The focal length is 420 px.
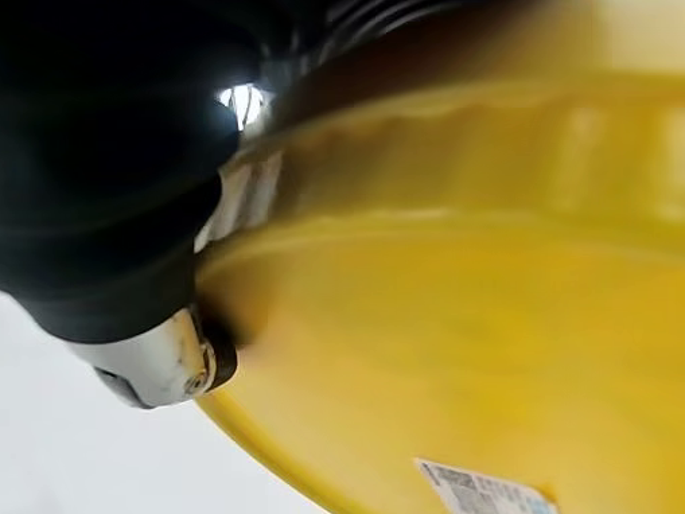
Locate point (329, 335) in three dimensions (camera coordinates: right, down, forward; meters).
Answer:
(-0.004, 0.021, 0.113)

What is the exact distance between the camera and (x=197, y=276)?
98mm

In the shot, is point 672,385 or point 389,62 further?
point 672,385

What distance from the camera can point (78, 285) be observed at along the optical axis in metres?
0.06

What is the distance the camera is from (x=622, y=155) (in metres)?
0.06

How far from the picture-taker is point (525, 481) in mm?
146

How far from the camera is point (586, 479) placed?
0.14 m

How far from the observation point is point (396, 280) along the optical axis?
0.306ft

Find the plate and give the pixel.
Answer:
(503, 380)

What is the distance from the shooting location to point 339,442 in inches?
6.36

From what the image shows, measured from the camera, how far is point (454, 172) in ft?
0.20

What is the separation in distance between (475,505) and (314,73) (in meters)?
0.17

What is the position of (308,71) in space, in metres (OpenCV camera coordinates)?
(-0.007, -0.036, 0.086)

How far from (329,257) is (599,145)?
0.05 meters

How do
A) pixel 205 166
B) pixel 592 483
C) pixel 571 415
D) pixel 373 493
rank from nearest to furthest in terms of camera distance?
1. pixel 205 166
2. pixel 571 415
3. pixel 592 483
4. pixel 373 493

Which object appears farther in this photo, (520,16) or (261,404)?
(261,404)

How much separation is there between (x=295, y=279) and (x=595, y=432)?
9.8cm
